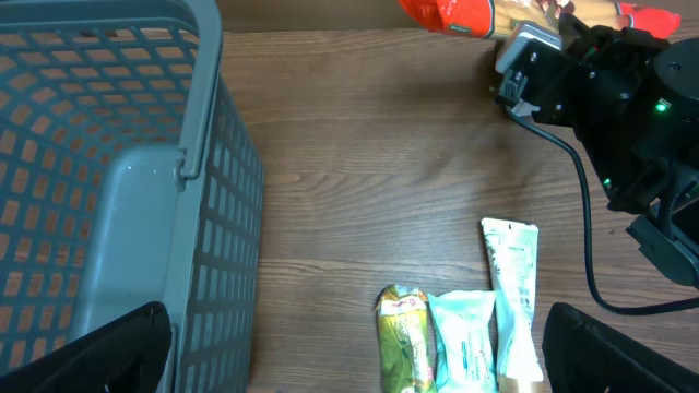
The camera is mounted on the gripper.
Find the depth of the spot at pixel [115, 68]. (Unit: centimetres) Return JSON.
Answer: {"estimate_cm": 37.6}
How far does the spot at pixel [390, 71] lie from the point of view of this shot? (Unit: centimetres) Return JSON.
Answer: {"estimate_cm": 55.8}
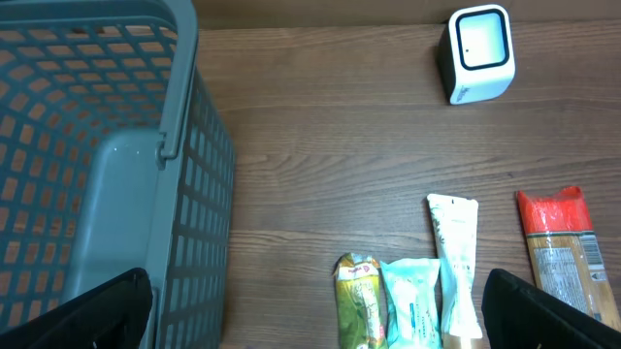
Find the depth of the spot at pixel [160, 57]. (Unit: centimetres) Return JSON.
Answer: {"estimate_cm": 35.5}
How far does the spot at pixel [28, 69] lie from the point of view of this shot? (Unit: centimetres) Return JSON.
Answer: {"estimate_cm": 37.1}
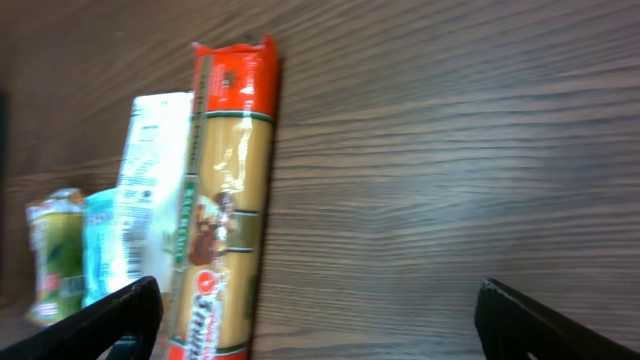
Find the depth of the spot at pixel [206, 202]. (Unit: centimetres) Return JSON.
Answer: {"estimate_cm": 25.6}
How far does the spot at pixel [503, 196] lie from the point of view of this shot? (Unit: centimetres) Return JSON.
Answer: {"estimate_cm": 20.3}
